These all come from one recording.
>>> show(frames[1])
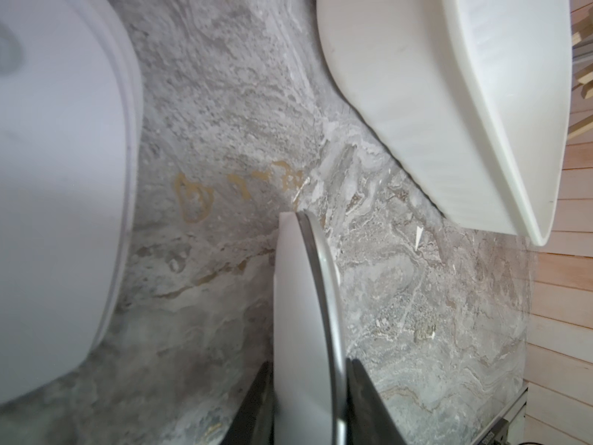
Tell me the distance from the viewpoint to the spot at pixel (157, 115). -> 9 cm
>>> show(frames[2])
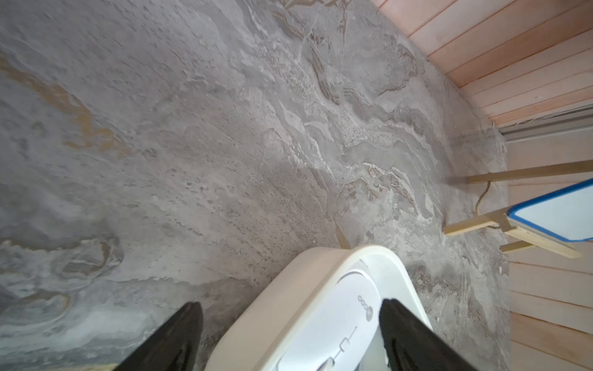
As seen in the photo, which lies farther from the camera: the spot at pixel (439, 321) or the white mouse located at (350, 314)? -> The spot at pixel (439, 321)
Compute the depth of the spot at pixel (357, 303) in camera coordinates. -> 16 cm
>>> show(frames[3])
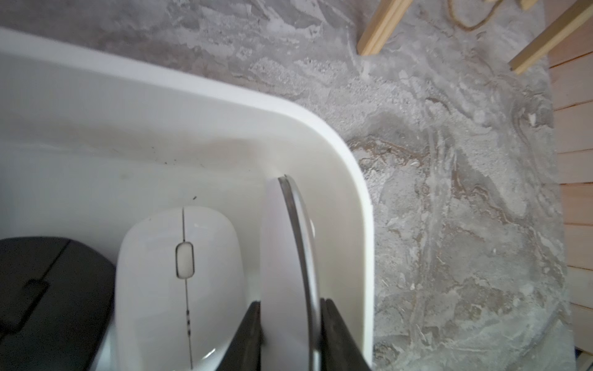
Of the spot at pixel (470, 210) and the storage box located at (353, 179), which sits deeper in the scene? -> The spot at pixel (470, 210)
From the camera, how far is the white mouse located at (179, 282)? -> 10 cm
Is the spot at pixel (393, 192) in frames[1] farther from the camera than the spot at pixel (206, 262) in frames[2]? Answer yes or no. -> Yes
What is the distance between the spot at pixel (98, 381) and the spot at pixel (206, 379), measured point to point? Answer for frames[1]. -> 3 cm
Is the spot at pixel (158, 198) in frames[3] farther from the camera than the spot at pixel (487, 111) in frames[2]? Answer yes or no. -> No
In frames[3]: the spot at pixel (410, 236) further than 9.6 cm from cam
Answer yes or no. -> Yes
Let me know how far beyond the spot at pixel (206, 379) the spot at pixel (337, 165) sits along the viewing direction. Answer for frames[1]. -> 4 cm
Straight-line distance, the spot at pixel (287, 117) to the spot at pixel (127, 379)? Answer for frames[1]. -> 11 cm
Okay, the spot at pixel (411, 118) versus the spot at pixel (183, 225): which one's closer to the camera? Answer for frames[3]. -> The spot at pixel (183, 225)
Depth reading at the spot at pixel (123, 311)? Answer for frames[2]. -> 12 cm
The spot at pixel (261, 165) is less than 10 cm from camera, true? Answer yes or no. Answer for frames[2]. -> No
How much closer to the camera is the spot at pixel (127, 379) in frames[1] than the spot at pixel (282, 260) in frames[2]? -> 9 cm
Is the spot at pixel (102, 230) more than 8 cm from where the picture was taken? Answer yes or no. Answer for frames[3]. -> Yes
